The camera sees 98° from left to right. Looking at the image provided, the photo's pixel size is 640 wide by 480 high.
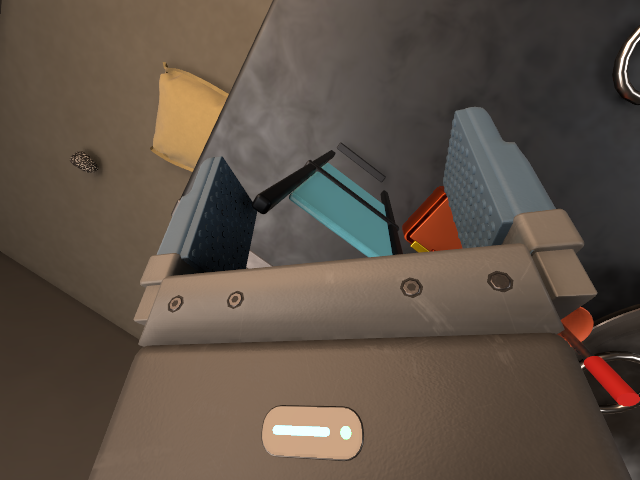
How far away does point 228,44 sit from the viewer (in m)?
1.133

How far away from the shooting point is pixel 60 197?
1.564 meters

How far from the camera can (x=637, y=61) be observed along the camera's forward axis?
36.4 centimetres

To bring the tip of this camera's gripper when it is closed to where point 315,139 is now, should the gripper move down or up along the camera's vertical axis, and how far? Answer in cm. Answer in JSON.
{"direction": "up", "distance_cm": 13.7}

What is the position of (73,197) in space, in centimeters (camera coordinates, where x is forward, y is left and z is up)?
(154.9, 137.4, 23.7)

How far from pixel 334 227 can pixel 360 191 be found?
120 millimetres

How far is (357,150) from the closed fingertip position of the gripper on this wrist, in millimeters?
361

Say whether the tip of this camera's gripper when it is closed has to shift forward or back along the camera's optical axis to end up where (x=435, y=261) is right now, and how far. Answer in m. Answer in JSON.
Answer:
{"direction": "back", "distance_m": 0.063}

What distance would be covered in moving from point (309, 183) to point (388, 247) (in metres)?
0.067

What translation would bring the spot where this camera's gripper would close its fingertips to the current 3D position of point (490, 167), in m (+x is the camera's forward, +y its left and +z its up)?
(-0.044, -0.044, -0.010)

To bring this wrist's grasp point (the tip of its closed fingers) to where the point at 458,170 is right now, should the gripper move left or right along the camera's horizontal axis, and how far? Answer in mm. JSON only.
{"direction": "right", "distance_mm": 44}

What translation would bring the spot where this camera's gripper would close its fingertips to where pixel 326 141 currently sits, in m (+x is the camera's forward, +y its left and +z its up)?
(0.340, -0.003, 0.133)

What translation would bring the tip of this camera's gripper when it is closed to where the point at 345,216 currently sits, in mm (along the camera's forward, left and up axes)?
(51, -9, -17)

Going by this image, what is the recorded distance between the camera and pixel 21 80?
1342 millimetres

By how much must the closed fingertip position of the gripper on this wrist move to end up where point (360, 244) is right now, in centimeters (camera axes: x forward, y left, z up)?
(3.1, -1.5, -3.5)

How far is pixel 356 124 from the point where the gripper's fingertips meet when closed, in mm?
361

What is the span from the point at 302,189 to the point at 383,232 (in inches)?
2.83

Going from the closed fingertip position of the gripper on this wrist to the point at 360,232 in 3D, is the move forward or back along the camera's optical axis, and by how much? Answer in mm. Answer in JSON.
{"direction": "forward", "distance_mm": 44}

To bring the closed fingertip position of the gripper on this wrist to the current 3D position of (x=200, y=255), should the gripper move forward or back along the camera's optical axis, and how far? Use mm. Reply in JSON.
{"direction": "back", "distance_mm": 27}

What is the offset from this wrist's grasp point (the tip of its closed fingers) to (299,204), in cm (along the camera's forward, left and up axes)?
(2.8, 1.9, -1.2)
